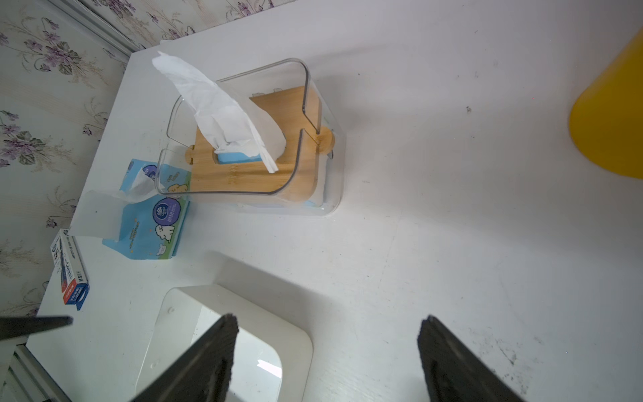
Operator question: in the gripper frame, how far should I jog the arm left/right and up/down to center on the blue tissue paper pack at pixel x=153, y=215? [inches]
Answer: left: 10 / down: 3
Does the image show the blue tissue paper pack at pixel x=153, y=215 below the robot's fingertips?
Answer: no
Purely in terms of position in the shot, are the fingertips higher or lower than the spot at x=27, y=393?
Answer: higher
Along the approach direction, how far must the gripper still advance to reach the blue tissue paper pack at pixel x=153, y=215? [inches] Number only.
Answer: 9
